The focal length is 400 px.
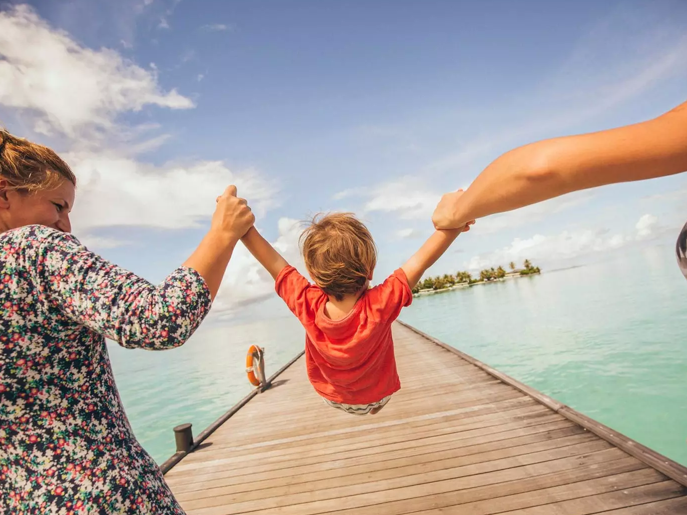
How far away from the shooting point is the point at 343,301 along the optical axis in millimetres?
2063

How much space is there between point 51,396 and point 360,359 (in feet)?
4.24

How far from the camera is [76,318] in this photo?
92 centimetres

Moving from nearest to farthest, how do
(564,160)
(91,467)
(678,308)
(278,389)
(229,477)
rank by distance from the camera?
(564,160), (91,467), (229,477), (278,389), (678,308)

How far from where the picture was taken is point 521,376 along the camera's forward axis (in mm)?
16775

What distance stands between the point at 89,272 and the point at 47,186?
43 centimetres

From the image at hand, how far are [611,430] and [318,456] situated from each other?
10.7 feet

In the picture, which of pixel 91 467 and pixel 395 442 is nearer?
pixel 91 467

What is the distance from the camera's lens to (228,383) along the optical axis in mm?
28242

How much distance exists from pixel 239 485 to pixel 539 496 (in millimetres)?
3063

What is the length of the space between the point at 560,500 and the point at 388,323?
8.42ft

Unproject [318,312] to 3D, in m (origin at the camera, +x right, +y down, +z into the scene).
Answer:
(-0.12, 0.28, 2.00)

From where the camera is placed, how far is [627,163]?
675 millimetres

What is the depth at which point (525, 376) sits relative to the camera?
16711mm

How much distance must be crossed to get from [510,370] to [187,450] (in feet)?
51.7

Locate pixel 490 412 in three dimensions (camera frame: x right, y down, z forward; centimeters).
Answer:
(205, 216, 552)

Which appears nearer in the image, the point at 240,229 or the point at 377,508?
the point at 240,229

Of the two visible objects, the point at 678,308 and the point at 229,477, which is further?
the point at 678,308

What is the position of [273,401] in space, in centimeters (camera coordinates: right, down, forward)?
(-145, 302, 834)

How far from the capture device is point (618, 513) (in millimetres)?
2913

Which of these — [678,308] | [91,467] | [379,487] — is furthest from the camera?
[678,308]

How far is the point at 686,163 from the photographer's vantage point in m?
0.68

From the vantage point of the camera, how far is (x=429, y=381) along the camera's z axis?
8.02 m
